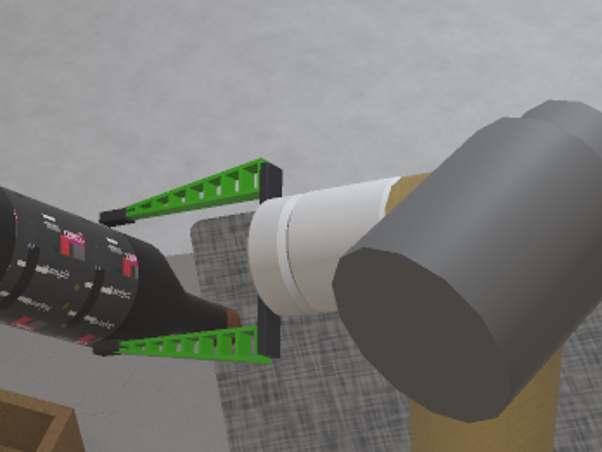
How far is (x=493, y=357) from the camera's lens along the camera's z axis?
1.644 ft

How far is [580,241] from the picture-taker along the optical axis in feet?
1.72

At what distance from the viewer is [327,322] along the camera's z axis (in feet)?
4.06

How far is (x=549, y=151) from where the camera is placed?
0.54 meters

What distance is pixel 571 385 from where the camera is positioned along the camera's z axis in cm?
118.1

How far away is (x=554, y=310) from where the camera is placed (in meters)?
0.51

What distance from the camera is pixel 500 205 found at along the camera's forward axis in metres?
0.52

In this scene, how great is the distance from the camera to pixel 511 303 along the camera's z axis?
0.50m

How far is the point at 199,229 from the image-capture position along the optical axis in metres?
1.32
